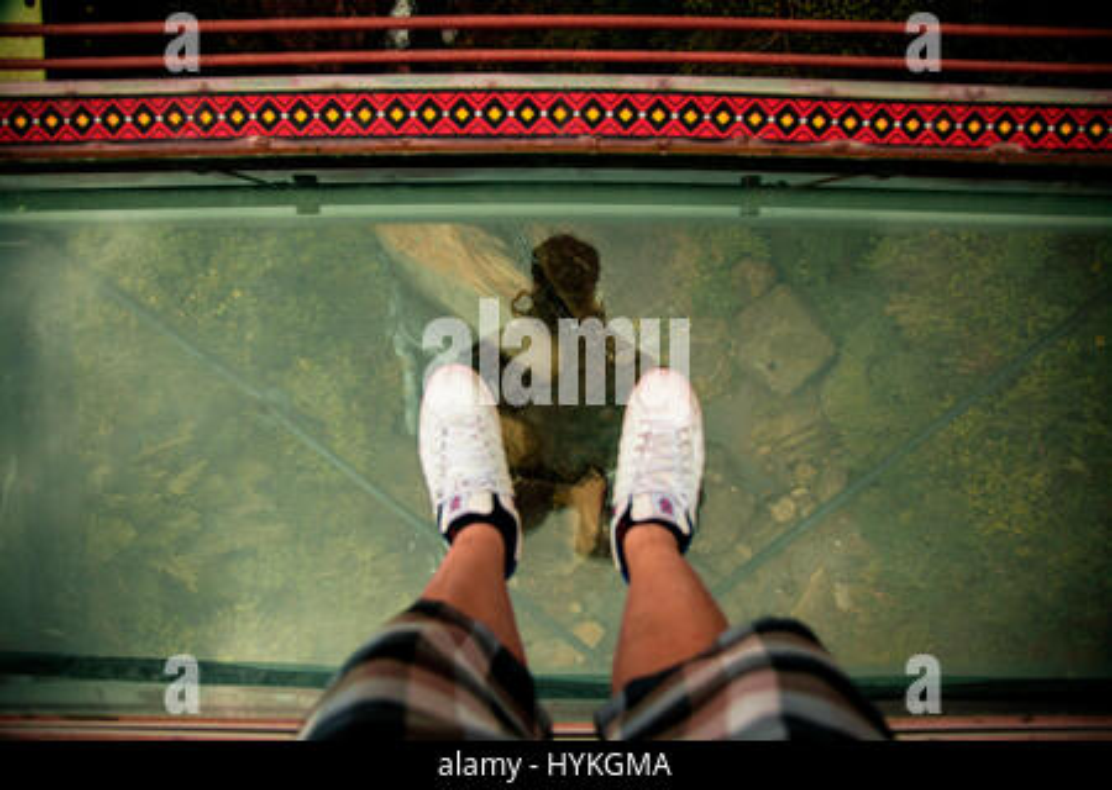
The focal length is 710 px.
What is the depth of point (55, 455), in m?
1.02
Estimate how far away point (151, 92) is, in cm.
100.0
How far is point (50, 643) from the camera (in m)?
0.98
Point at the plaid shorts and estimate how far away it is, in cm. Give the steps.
Position in the image: (663, 704)
Opposite edges: (332, 685), (876, 709)
Size in the image = √((876 − 332)² + (709 − 685)²) = 545 px
Actual size ≈ 42.1 cm
Depth = focal length × actual size / size in the image = 710 × 42.1 / 545 = 54.8 cm
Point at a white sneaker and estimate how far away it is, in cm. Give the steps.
Position in the image: (465, 457)
Opposite edges: (443, 369), (507, 576)
Size in the image = √((507 − 443)² + (576 − 369)²) = 217 px
Actual size ≈ 28.2 cm
Depth = focal length × actual size / size in the image = 710 × 28.2 / 217 = 92.3 cm
